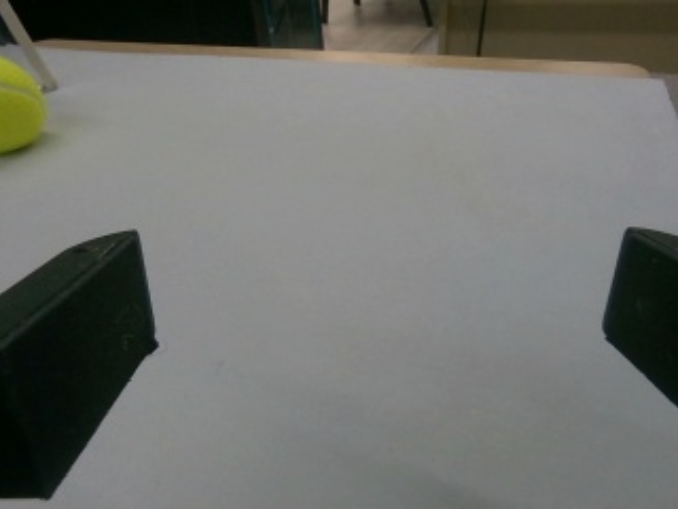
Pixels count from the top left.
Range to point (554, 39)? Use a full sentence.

Point (554, 39) appears at a camera distance of 146.7 cm.

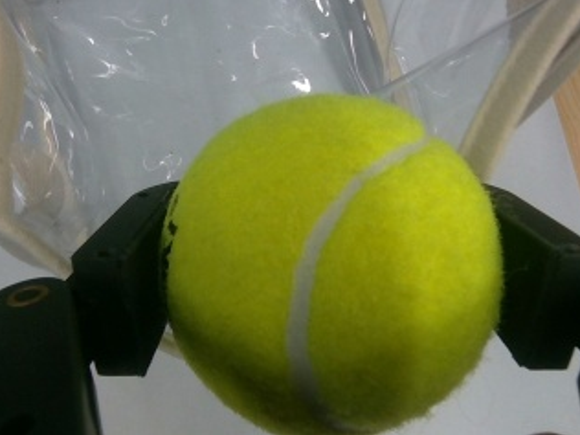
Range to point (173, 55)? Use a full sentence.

Point (173, 55) appears at a camera distance of 28.8 cm.

